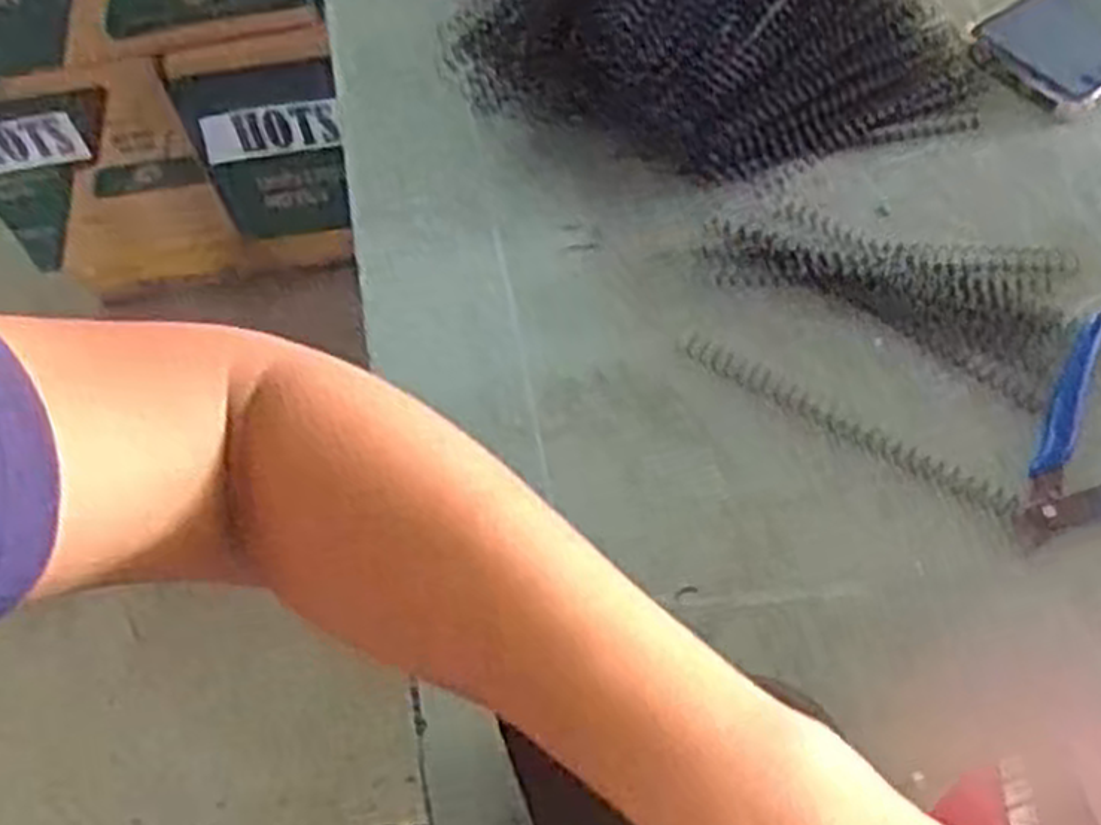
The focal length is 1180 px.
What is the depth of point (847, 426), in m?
0.49
